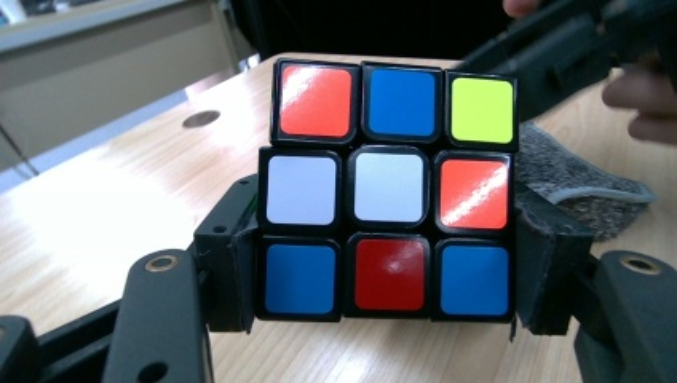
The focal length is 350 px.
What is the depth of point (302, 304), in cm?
7.8
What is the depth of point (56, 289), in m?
0.239
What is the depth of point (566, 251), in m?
0.066
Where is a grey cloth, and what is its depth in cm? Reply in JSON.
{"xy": [605, 200], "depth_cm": 19.8}
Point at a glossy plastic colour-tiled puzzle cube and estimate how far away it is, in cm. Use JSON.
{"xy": [387, 216], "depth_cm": 7.9}
